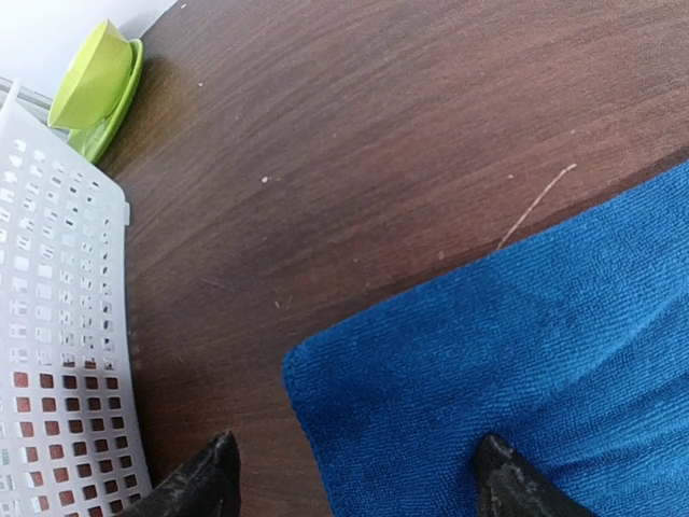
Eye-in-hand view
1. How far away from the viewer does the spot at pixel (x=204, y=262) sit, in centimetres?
16.5 centimetres
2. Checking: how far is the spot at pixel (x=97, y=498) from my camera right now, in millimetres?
116 millimetres
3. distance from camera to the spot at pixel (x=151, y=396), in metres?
0.172 metres
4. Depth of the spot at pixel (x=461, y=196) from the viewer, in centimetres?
11.3 centimetres
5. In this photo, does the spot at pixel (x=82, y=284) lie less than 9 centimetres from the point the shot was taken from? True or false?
false
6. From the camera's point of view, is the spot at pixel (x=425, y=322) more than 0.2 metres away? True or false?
false
